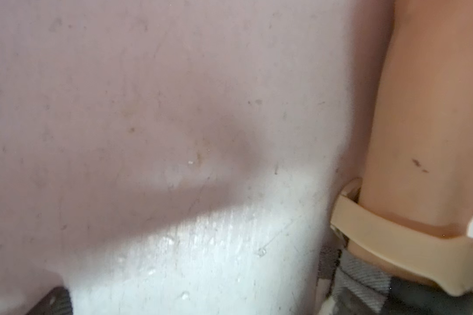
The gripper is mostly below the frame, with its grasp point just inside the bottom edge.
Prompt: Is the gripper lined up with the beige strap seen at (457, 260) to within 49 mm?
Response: No

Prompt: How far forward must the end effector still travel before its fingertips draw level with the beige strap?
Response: 18 mm

